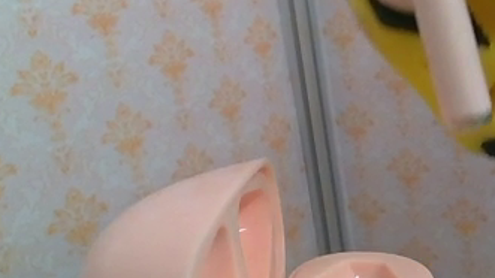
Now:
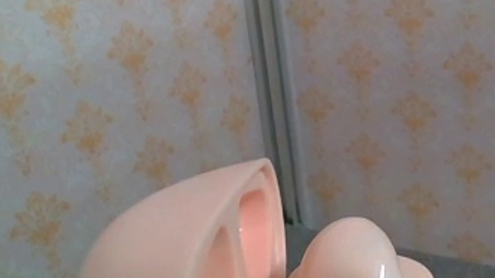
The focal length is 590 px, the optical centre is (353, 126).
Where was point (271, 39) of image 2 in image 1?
[322, 148]
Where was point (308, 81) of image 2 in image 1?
[359, 186]
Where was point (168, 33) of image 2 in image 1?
[227, 150]
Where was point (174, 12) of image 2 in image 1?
[232, 130]
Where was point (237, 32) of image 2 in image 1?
[290, 142]
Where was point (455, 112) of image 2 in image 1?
out of view
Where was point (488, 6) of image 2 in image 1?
out of view
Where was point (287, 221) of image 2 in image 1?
out of view
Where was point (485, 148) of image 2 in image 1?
out of view
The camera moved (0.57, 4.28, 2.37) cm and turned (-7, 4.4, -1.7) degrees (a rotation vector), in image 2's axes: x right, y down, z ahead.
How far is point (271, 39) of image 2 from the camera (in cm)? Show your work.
Match in image 1: (322, 148)
Lens distortion: small
With the camera's turn undone = (322, 148) rotated by (7, -4.4, 1.7) degrees = (277, 74)
Shift in y = 74 - 39 = 35 px
Pixels from centre = 74 - 126 = -52 px
Depth = (focal length * move down - pixels from centre * move ahead) / shift = (590 * 4.28 - (-52) * 2.37) / 35 = (2525.2 - (-123.24)) / 35 = 2648.44 / 35 = 75.7 cm
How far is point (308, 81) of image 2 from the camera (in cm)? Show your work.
Match in image 1: (359, 186)
Lens distortion: small
With the camera's turn undone = (359, 186) rotated by (7, -4.4, 1.7) degrees = (313, 113)
Shift in y = 113 - 81 = 32 px
Pixels from centre = 113 - 126 = -13 px
Depth = (focal length * move down - pixels from centre * move ahead) / shift = (590 * 4.28 - (-13) * 2.37) / 32 = (2525.2 - (-30.81)) / 32 = 2556.01 / 32 = 79.9 cm
